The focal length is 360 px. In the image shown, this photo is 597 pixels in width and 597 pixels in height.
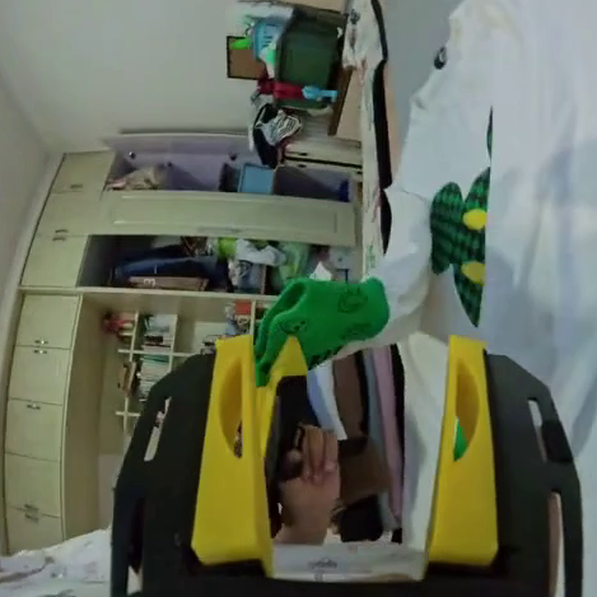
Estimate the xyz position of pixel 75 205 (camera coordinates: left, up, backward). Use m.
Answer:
(2.124, 0.920, -3.070)

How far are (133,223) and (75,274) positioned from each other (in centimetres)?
67.6

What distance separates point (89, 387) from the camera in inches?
120.56

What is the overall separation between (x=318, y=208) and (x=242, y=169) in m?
0.875

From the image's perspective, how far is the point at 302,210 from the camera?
3268 millimetres

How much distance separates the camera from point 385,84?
96.1cm

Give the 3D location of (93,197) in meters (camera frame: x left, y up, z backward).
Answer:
(1.941, 0.979, -3.097)

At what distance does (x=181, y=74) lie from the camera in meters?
2.509

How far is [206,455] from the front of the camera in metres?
0.075

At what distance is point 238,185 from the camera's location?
11.316 ft

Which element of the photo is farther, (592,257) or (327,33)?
(327,33)

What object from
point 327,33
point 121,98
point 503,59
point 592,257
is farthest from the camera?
point 121,98

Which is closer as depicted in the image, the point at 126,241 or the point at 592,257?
the point at 592,257

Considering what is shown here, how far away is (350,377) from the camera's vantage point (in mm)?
728

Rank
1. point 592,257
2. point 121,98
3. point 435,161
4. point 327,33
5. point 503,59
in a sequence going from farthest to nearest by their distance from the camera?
point 121,98 → point 327,33 → point 435,161 → point 503,59 → point 592,257

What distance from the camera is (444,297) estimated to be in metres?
0.484

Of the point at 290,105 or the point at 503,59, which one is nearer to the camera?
the point at 503,59

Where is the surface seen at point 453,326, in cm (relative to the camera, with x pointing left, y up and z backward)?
(-20.8, -3.4, -45.2)

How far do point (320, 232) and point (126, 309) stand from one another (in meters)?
1.991

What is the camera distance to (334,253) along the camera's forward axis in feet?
10.527

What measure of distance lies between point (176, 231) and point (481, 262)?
10.053 ft

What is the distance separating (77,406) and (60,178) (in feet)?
7.241

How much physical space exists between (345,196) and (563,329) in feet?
11.373
